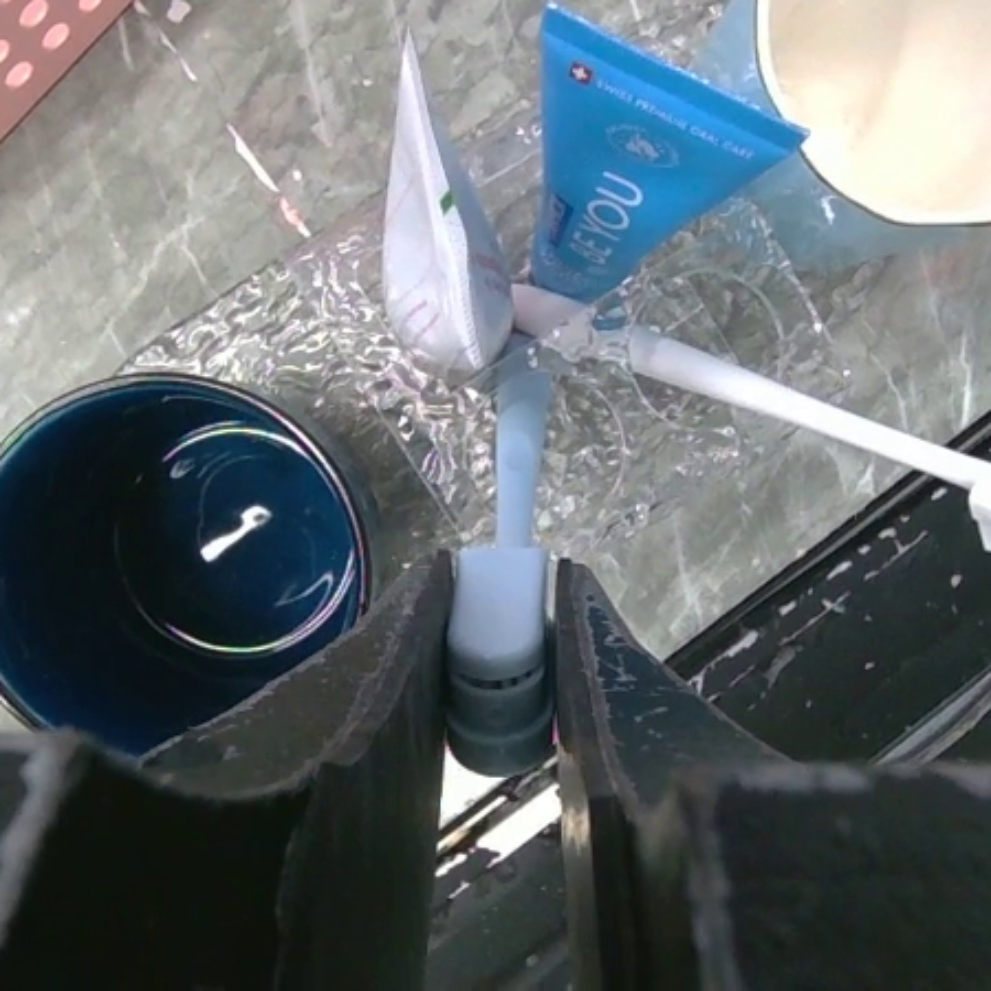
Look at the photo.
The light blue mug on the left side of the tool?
no

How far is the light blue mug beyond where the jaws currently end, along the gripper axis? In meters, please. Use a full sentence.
In the gripper's forward direction, the gap from the tips to the light blue mug measures 0.167 meters.

